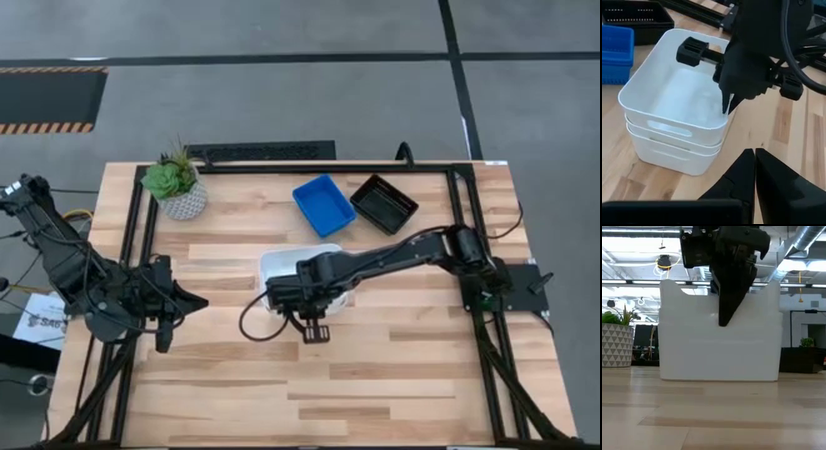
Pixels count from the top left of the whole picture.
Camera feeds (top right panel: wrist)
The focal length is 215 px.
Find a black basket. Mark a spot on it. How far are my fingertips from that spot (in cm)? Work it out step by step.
Where the fingertips would meet: pixel (754, 158), depth ≈ 11.0 cm
Black basket: pixel (629, 13), depth ≈ 55.2 cm
Ahead = object depth − fingertip depth = 55.2 − 11.0 = 44.2 cm
Right of the fingertips ≈ -28.3 cm
Down from the fingertips ≈ -29.9 cm
Total distance = √(ahead² + right² + down²) = √(44.2² + (-28.3)² + (-29.9)²) = 60.4 cm
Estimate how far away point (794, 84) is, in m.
0.301
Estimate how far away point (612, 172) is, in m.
0.329
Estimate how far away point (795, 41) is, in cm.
19.0
